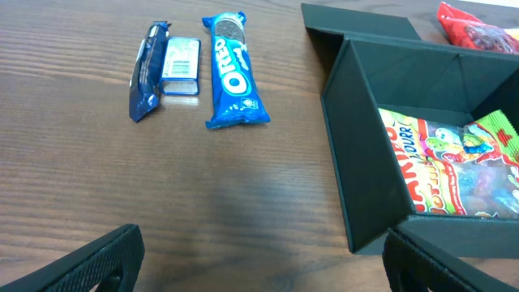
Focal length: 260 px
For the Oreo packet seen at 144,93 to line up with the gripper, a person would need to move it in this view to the right.
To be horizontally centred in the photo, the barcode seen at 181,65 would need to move right.
